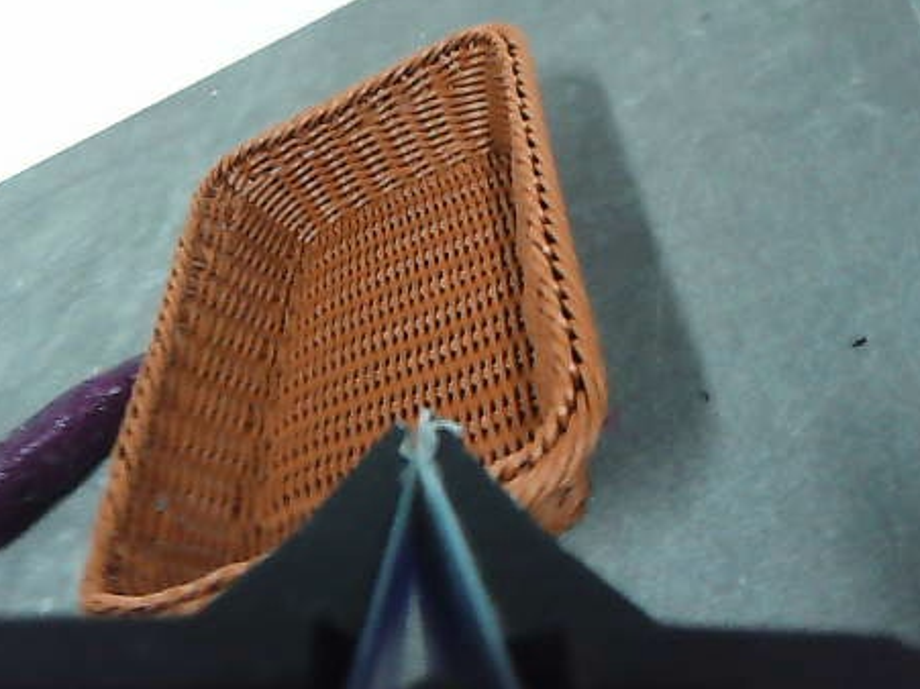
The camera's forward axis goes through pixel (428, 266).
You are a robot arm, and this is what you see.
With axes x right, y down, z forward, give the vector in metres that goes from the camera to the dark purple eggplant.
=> (-0.197, 0.102, 0.444)
